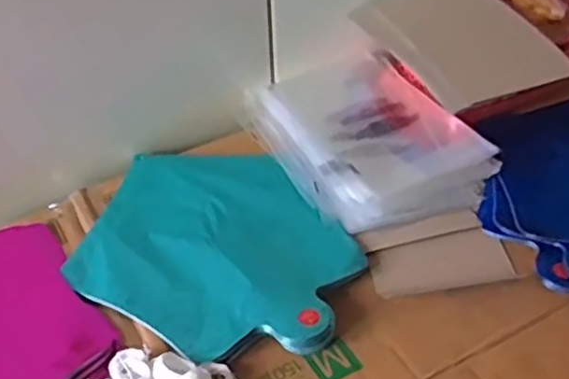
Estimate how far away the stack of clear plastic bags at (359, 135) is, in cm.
63.5
